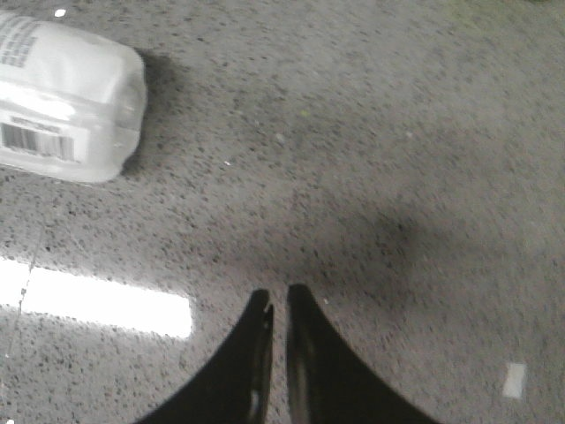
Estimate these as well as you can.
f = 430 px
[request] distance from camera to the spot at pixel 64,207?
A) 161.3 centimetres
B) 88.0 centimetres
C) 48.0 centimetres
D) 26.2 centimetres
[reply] D)
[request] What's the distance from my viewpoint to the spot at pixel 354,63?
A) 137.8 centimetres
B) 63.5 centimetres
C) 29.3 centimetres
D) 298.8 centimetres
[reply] C)
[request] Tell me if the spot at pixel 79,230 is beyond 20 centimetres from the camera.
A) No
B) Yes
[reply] B)
